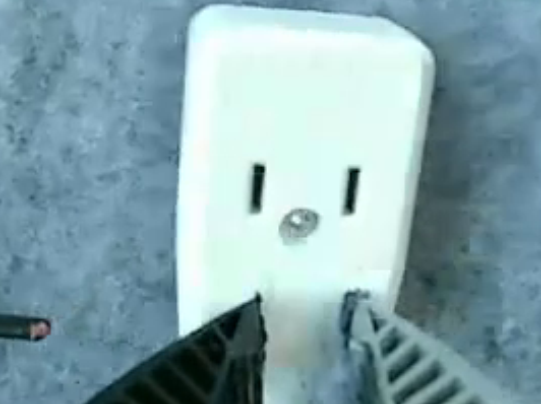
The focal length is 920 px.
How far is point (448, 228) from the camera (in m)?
0.111
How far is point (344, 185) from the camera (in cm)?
10.7
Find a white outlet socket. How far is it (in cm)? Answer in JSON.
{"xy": [306, 175], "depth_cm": 10.7}
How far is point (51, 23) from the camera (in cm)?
10.9
